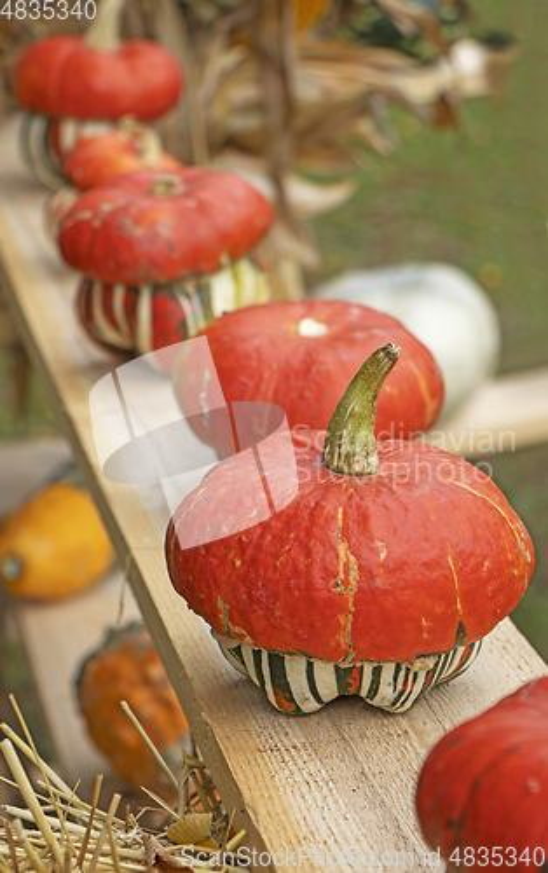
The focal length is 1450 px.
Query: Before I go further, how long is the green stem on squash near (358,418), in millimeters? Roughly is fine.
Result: 66
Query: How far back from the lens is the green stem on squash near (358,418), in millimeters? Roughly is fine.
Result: 685
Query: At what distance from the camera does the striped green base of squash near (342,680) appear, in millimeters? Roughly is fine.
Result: 690
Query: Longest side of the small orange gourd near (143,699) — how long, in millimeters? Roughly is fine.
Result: 144
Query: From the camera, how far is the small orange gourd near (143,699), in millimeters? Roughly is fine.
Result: 1251
